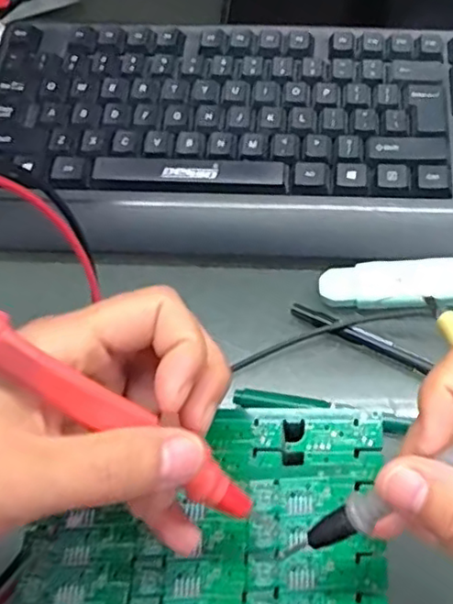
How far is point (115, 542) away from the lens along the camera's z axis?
272mm

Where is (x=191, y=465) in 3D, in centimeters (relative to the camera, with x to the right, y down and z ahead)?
(-0.8, 5.0, 21.3)

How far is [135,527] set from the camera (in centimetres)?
27.2

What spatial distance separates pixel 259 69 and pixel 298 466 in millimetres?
241

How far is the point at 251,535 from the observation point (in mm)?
263

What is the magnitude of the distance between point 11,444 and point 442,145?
10.58 inches

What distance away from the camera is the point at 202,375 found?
0.23m

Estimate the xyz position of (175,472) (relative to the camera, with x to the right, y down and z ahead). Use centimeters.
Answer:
(-1.3, 5.1, 21.0)

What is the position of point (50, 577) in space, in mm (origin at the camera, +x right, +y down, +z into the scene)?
(-62, 101, 270)

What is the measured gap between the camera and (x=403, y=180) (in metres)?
0.34

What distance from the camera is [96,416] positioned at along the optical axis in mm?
226

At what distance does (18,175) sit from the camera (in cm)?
37.7

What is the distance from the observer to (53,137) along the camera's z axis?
385mm

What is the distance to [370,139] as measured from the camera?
35.0 cm

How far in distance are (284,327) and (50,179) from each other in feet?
0.53
